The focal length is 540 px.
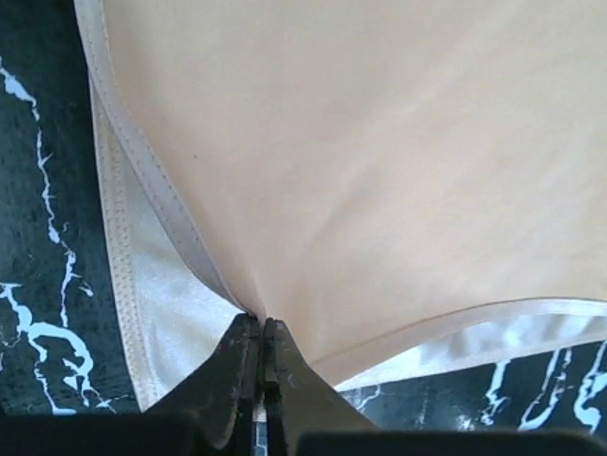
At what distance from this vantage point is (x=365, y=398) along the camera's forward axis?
245mm

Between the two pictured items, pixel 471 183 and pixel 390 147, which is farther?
pixel 471 183

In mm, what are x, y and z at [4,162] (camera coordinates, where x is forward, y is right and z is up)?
(149, -85, 19)

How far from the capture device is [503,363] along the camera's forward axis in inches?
10.71

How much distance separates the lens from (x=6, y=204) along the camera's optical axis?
15.4 centimetres

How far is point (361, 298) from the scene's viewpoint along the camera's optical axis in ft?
0.73

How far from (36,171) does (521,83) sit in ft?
0.57

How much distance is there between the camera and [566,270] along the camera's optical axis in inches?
10.41

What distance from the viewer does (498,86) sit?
8.19 inches

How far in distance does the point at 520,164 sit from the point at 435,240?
0.151ft

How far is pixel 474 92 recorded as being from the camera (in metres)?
0.20

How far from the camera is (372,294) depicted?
223 mm

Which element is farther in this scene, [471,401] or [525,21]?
[471,401]

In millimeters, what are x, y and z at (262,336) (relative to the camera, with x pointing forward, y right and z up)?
(123, -10, -25)

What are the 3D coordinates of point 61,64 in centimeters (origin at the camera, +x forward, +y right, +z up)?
(14.6, -6.6, 4.5)

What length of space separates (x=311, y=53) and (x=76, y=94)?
0.07m

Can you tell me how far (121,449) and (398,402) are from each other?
0.786ft

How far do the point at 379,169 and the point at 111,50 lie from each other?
0.328 ft

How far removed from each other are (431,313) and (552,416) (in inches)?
5.06

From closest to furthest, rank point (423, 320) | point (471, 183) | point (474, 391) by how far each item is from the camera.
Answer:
point (471, 183) → point (423, 320) → point (474, 391)

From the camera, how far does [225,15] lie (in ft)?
0.53

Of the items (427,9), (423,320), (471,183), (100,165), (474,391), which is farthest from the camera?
(474,391)

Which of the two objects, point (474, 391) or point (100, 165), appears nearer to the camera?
point (100, 165)
